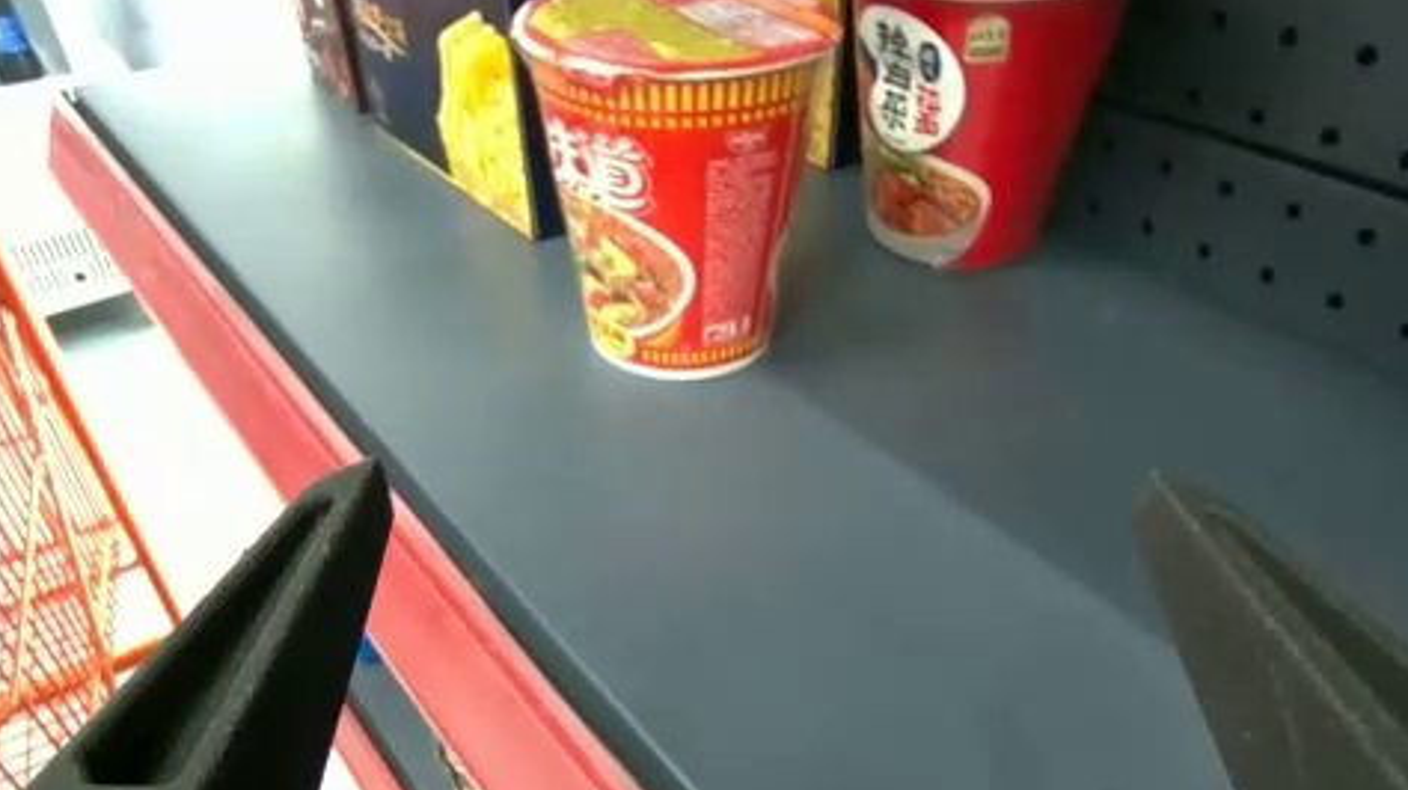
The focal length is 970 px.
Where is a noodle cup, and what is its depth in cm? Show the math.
Position in the image: (978, 60)
Opposite edges: (862, 130), (1076, 130)
Span in pixels = 1076 - 862 = 214 px
Actual span ≈ 8.2 cm
Depth = focal length × actual span / span in pixels = 970 × 8.2 / 214 = 37.2 cm
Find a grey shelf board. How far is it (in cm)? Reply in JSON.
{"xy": [800, 559], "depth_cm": 28.3}
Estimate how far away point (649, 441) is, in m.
0.321
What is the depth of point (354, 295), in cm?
38.7
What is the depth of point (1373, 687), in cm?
8.7
